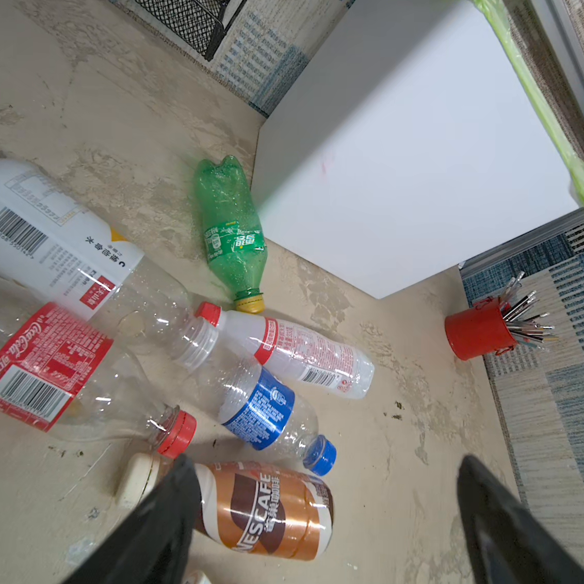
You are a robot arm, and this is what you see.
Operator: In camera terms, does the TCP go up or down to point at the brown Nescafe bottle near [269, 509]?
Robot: Down
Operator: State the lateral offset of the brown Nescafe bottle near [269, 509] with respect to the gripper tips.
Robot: Left 4.1 cm
